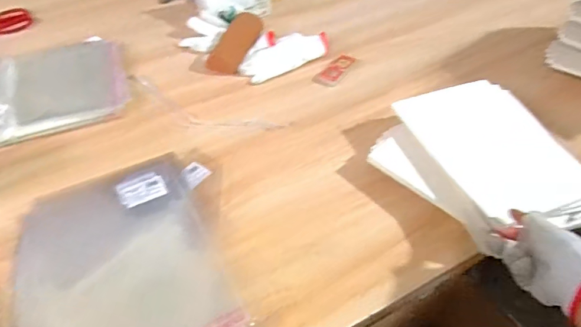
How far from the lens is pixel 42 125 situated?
0.72 metres

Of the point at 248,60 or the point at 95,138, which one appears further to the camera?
the point at 248,60

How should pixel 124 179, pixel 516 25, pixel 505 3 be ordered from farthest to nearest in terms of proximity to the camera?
pixel 505 3 > pixel 516 25 > pixel 124 179

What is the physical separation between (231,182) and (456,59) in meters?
0.57

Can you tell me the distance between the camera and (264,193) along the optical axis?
25.45 inches

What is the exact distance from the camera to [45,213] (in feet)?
1.99

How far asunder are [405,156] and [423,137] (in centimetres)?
6.0

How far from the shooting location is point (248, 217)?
24.34 inches

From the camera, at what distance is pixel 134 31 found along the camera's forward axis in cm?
94.5

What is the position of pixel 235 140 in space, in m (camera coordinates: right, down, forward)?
(-0.092, -0.038, 0.715)

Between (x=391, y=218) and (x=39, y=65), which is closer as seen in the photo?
(x=391, y=218)

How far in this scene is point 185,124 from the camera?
747mm

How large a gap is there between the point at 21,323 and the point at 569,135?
2.853ft

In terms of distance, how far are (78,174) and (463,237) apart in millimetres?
580

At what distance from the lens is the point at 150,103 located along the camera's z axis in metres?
0.77

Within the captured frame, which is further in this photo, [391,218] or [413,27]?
[413,27]

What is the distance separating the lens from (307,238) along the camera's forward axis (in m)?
0.60

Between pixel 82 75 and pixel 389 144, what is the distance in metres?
0.59

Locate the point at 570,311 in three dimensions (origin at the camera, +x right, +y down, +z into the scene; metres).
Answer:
(0.277, 0.147, 0.419)

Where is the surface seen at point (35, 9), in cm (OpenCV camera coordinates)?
(-60.6, -36.8, 100.9)

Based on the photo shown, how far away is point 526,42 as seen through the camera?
0.97m

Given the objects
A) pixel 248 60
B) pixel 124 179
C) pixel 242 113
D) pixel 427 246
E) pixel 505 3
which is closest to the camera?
pixel 427 246

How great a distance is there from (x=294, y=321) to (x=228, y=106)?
0.41 meters
